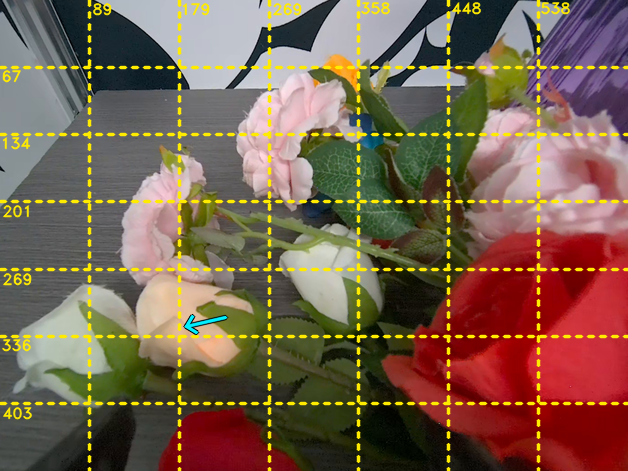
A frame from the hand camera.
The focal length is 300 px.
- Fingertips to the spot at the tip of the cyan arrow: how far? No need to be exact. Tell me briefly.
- Estimated at 2 inches.
